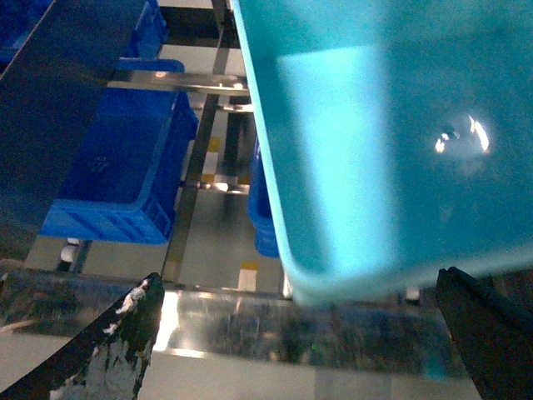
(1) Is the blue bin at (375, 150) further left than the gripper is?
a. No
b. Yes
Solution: a
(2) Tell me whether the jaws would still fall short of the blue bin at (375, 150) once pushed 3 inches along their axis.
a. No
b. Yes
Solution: b
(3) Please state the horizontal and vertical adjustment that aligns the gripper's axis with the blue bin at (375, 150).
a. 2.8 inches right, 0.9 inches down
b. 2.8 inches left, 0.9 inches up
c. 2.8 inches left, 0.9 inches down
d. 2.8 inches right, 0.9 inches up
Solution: a
